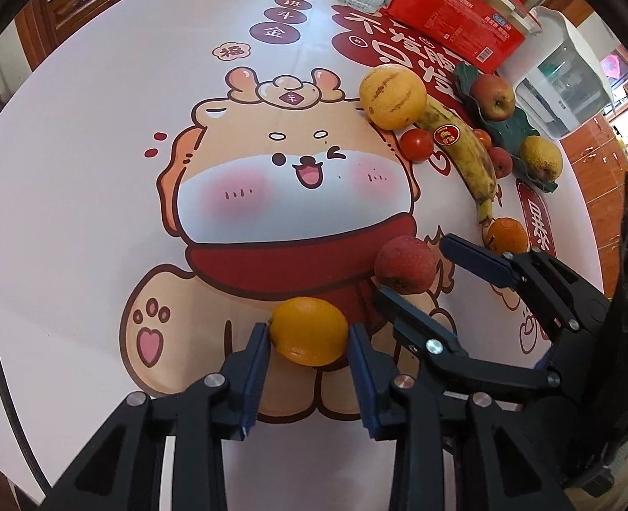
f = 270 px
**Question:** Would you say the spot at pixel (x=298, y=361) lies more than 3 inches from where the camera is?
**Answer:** Yes.

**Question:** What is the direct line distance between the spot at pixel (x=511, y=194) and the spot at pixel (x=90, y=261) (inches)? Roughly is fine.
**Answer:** 15

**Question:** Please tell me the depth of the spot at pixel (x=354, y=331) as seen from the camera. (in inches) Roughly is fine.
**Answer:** 4

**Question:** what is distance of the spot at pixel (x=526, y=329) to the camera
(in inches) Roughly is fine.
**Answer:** 8

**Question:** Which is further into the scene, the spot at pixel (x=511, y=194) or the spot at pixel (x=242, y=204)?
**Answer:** spot at pixel (x=511, y=194)

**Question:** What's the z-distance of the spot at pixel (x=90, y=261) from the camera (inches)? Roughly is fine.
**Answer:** 4

